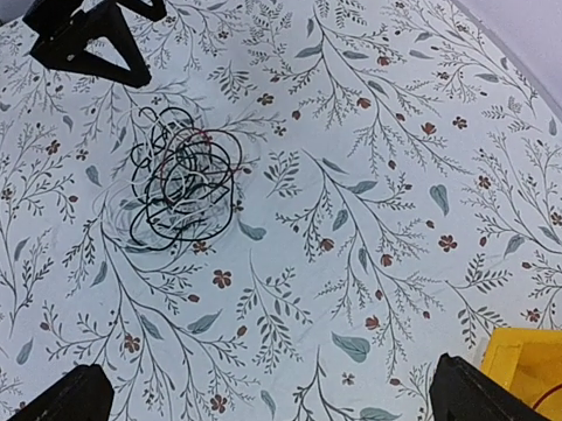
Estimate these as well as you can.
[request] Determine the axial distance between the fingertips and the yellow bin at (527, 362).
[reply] ~10.3 cm.
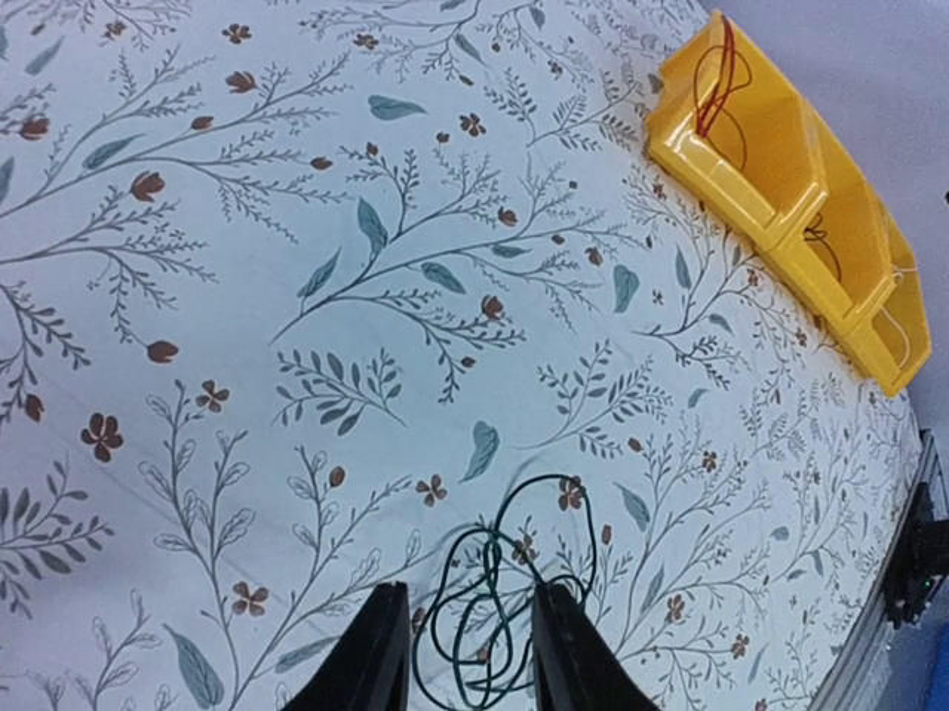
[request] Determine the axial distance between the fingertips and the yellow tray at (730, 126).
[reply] ~37.0 cm.
